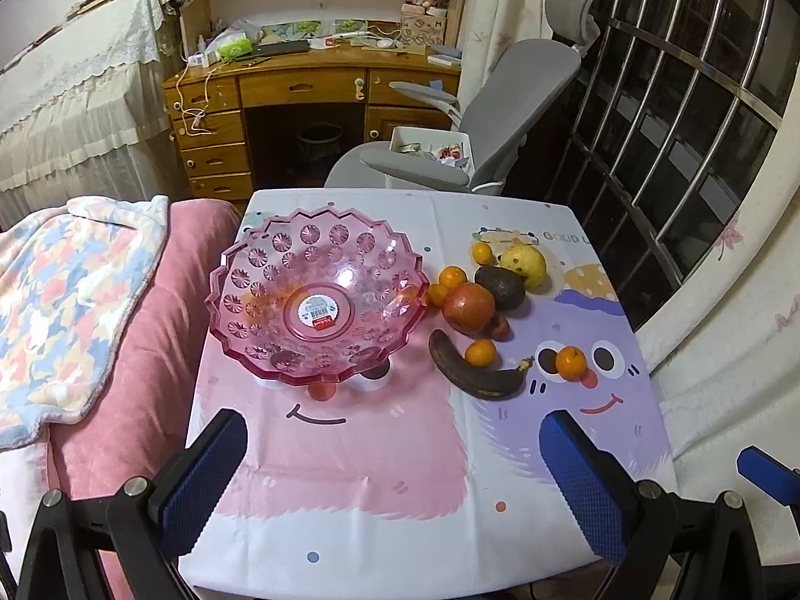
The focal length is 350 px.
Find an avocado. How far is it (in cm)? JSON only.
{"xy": [498, 286], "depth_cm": 45.9}
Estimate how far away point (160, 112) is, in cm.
108.0
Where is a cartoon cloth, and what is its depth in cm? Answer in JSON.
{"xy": [368, 474], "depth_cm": 35.3}
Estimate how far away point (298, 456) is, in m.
0.36
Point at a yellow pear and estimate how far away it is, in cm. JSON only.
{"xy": [524, 264], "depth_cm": 47.2}
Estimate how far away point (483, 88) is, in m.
0.89
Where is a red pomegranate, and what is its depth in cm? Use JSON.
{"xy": [468, 306], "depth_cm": 42.1}
